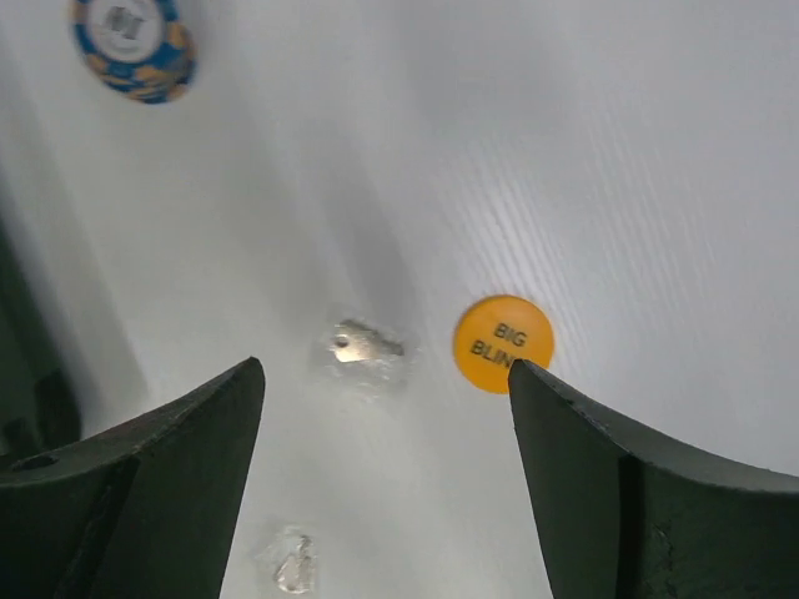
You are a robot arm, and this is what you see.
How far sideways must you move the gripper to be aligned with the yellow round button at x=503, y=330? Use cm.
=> 5.4 right
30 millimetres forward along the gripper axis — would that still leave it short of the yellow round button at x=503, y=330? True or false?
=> True.
